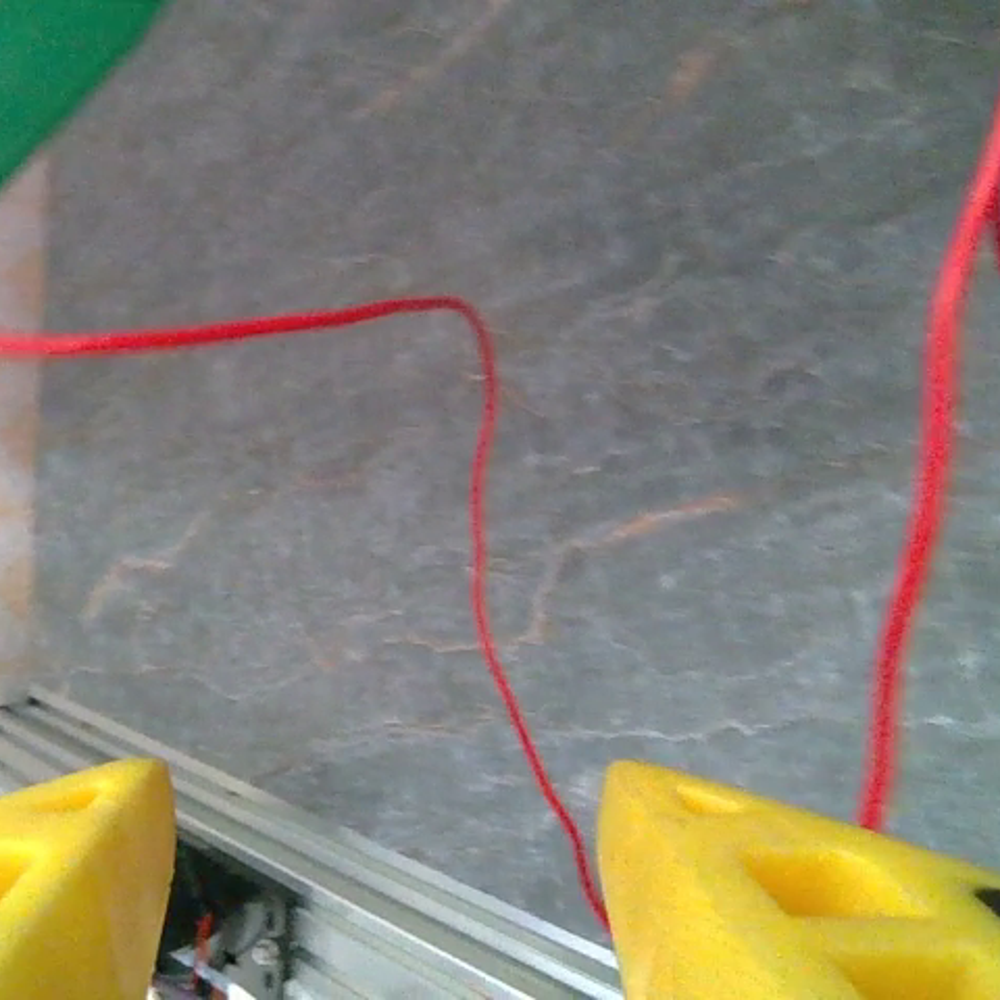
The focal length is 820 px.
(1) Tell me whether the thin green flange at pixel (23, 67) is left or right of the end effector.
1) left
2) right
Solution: 1
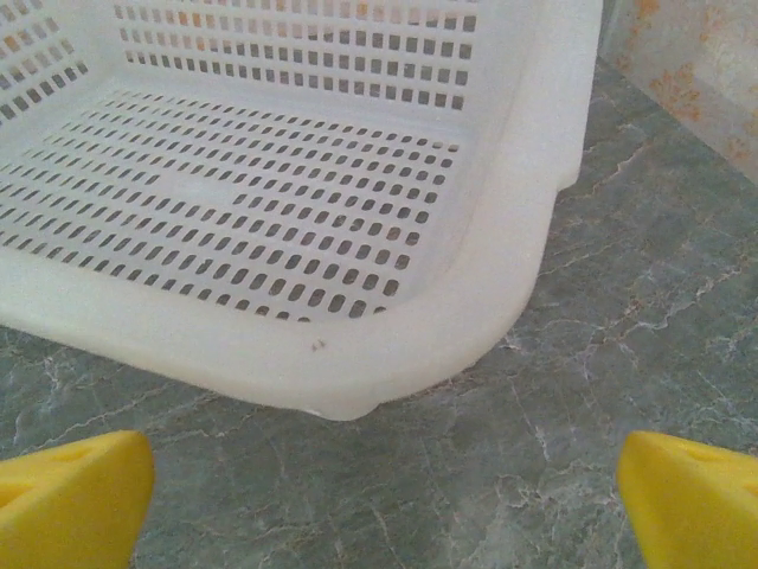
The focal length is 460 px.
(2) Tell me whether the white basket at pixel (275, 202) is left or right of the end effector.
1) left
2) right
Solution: 1
